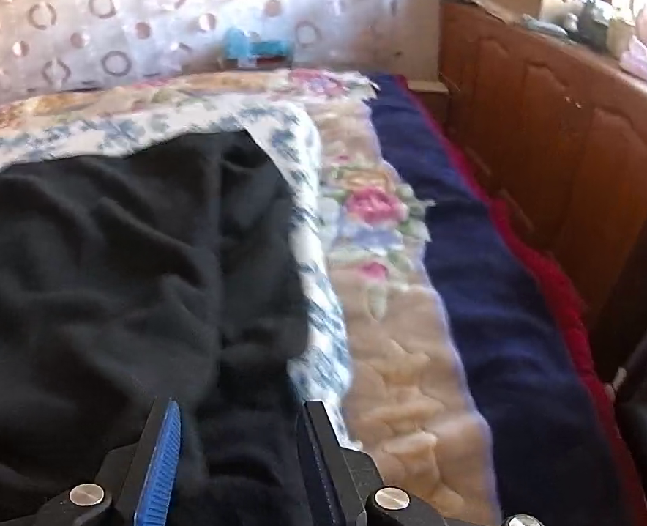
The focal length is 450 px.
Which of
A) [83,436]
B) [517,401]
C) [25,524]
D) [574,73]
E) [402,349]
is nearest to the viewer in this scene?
[25,524]

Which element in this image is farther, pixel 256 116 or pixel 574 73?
pixel 574 73

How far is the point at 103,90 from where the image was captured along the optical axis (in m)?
1.331

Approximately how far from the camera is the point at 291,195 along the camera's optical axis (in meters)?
0.292

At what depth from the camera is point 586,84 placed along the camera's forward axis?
1023 millimetres

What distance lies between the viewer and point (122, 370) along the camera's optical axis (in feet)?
0.530

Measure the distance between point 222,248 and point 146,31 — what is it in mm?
2050

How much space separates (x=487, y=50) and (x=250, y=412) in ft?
5.916

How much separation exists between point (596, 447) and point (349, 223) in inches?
19.80

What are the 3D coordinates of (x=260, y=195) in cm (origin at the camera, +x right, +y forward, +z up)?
(-3.9, 28.4, 4.3)

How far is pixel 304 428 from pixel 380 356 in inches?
17.16

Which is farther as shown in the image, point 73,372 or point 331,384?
point 331,384

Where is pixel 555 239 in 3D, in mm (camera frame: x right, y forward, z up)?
(749, 1309, 86)

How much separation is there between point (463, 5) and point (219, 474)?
6.782ft

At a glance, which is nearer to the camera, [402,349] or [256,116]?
[256,116]

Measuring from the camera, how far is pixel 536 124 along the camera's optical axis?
4.352ft

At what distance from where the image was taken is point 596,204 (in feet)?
3.510

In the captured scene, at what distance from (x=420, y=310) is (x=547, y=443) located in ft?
0.796

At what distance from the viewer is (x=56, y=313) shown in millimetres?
187

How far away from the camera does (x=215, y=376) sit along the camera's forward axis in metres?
0.168

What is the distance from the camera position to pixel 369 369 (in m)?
0.511

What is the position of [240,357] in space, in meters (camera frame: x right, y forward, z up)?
(-0.034, 0.184, -0.040)

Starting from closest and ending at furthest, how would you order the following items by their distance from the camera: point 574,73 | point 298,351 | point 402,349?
1. point 298,351
2. point 402,349
3. point 574,73
